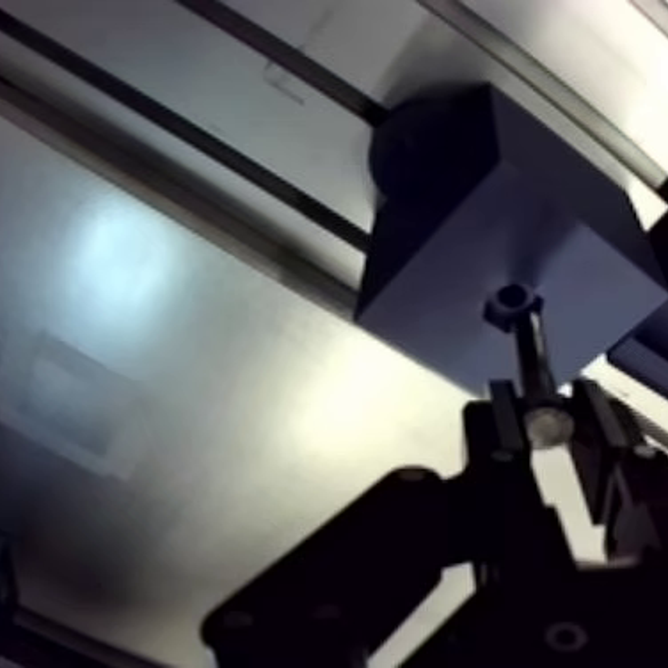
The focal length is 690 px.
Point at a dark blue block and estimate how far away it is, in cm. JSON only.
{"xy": [453, 214], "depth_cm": 19.6}
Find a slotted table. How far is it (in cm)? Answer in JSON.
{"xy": [331, 137], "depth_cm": 25.4}
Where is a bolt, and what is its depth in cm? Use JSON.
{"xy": [523, 352], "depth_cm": 18.7}
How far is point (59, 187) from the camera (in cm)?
25.4
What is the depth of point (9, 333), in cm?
30.7
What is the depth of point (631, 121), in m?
0.243
